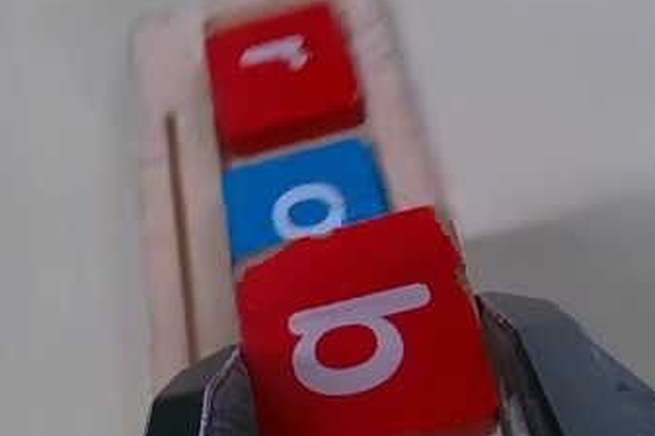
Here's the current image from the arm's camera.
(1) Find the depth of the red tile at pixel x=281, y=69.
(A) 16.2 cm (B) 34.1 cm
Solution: A
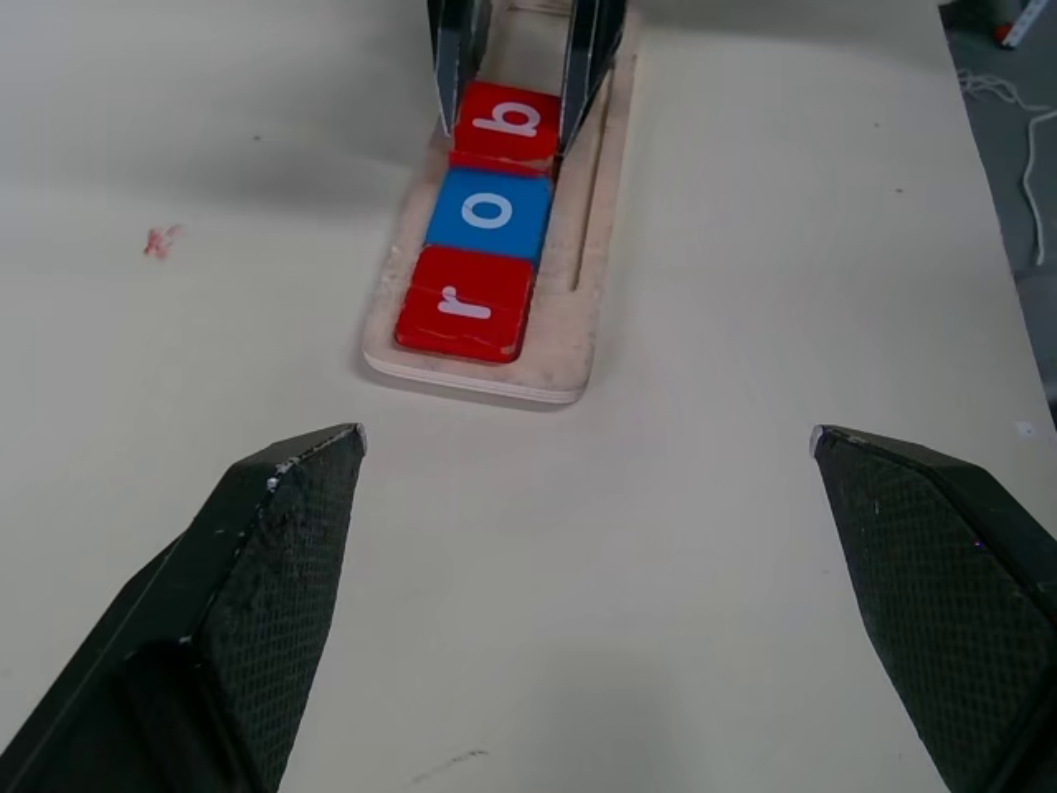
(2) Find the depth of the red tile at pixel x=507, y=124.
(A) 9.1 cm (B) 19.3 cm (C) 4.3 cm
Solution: B
